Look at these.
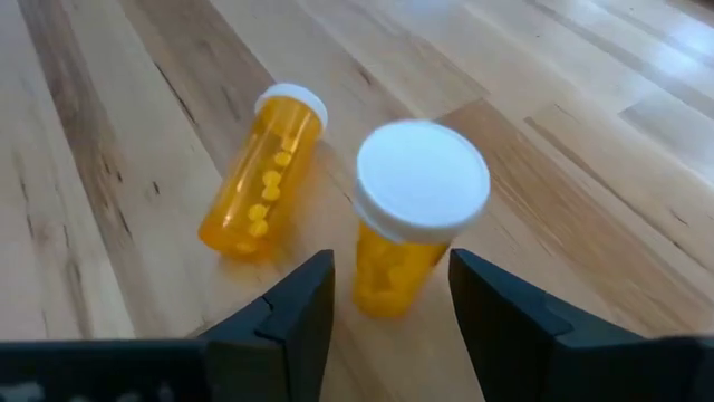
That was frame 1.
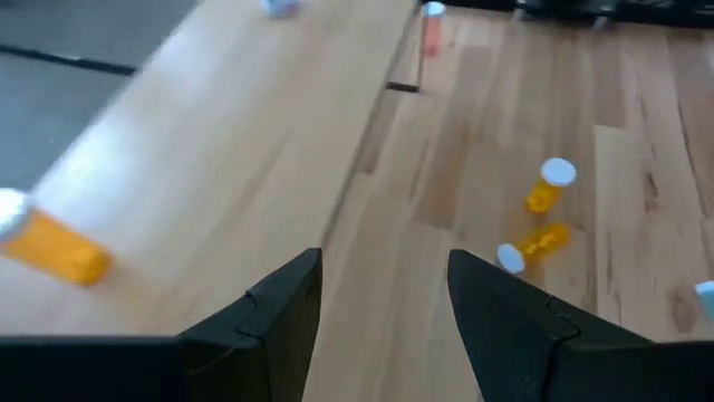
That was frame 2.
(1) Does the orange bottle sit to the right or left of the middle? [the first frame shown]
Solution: Left.
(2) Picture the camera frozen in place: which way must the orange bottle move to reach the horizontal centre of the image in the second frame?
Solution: Right.
